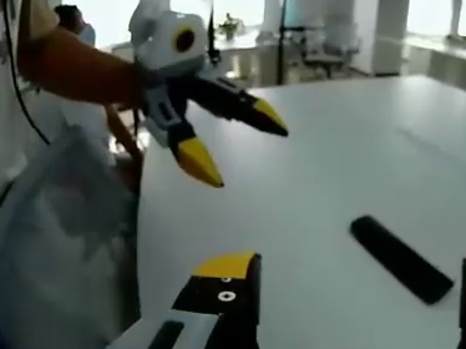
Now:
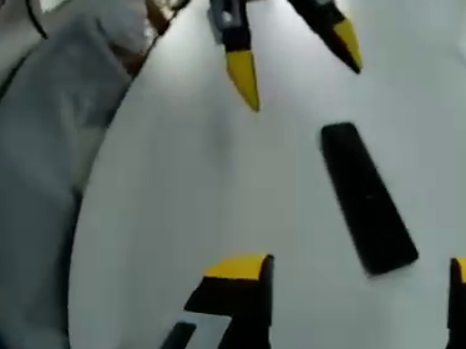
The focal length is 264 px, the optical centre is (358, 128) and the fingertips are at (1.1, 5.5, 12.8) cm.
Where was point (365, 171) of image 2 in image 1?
[392, 240]
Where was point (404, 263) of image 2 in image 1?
[445, 291]
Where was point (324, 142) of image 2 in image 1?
[354, 232]
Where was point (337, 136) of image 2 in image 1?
[362, 225]
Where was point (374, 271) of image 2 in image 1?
[428, 301]
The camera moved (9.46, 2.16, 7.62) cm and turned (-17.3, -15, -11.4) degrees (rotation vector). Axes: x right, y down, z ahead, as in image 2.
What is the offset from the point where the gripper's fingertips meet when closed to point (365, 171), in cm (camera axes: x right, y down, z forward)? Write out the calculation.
Match in image 1: (392, 240)
Lens distortion: small
Corrected for the turn = (392, 240) rotated by (17.3, 15, 11.4) degrees = (445, 169)
Shift in x = 445 − 365 = 80 px
Pixels from centre = 445 − 358 = 87 px
Depth = (focal length × move right − pixels from centre × move ahead) ÷ shift = (264 × 9.46 − 87 × 7.62) ÷ 80 = (2497.44 − 662.94) ÷ 80 = 1834.5 ÷ 80 = 22.9 cm
Right of the camera = (x − centre x) × depth ÷ focal length = (365 − 358) × 22.9 ÷ 264 = 0.6 cm
Down from the camera = (y − centre y) × depth ÷ focal length = (171 − 128) × 22.9 ÷ 264 = 3.7 cm
From the fingertips = (right, down, depth) − fingertips = (0.6, 3.7, 22.9) − (1.1, 5.5, 12.8) = (-0.5, -1.8, 10.1) cm
Is that point where the fingertips would close? no
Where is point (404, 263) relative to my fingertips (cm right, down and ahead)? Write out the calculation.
Match in image 1: (445, 291)
Lens distortion: too large to triangulate
Estimated depth ≈ 16.9 cm
Right of the camera ≈ 3.3 cm
Down from the camera ≈ 9.6 cm
From the fingertips = (right, down, depth) − fingertips = (3.3, 9.6, 16.9) − (1.1, 5.5, 12.8) = (2.2, 4.1, 4.1) cm
Is that point where the fingertips would close? no
